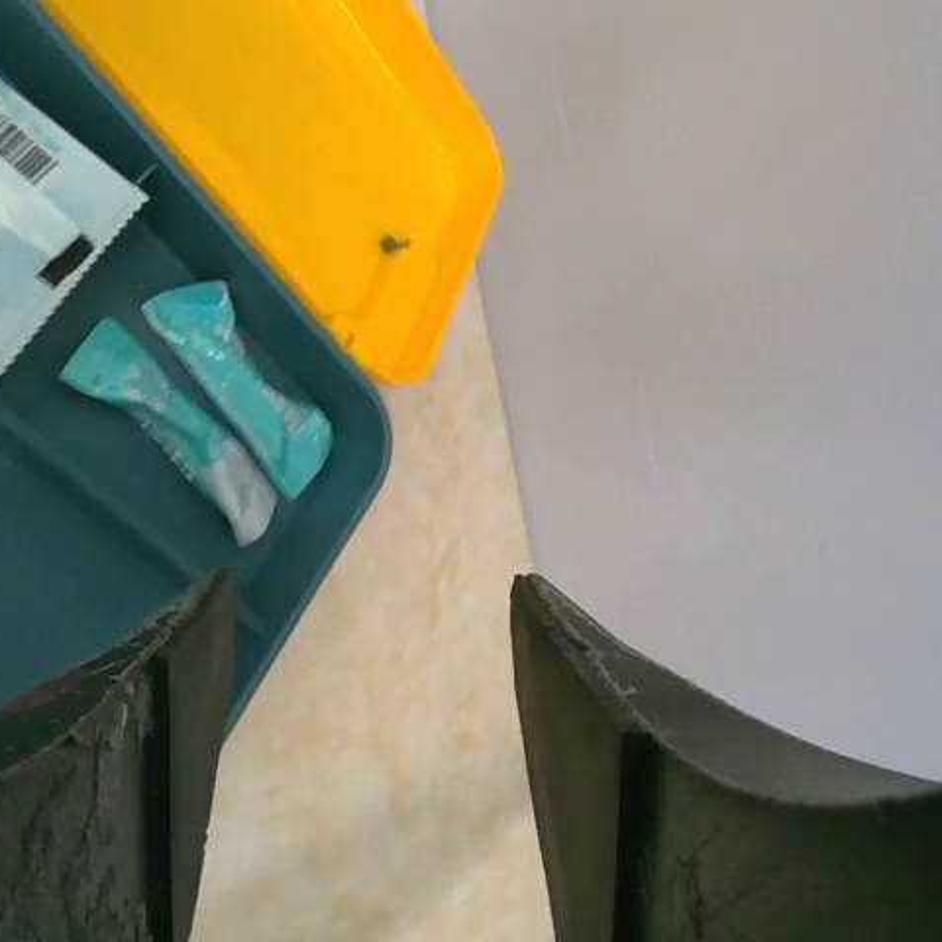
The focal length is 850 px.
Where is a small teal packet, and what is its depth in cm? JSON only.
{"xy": [281, 426], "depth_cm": 25.9}
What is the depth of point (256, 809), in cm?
37.5
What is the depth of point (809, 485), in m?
0.372
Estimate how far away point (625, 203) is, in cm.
40.2
